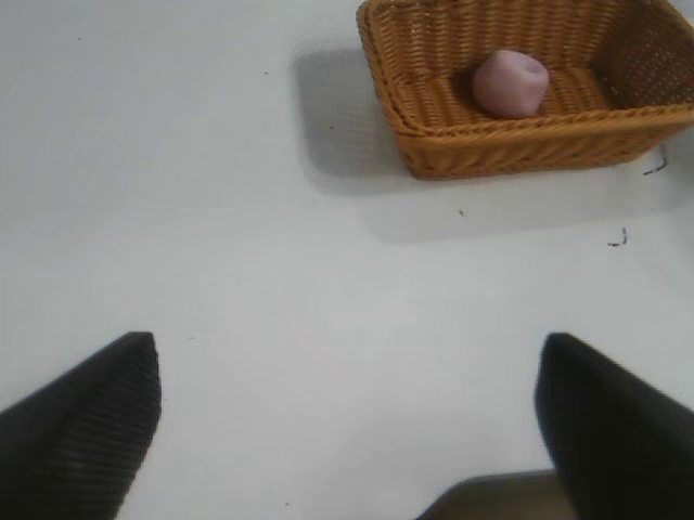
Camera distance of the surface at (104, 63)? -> The depth is 51.1 cm.
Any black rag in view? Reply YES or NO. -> NO
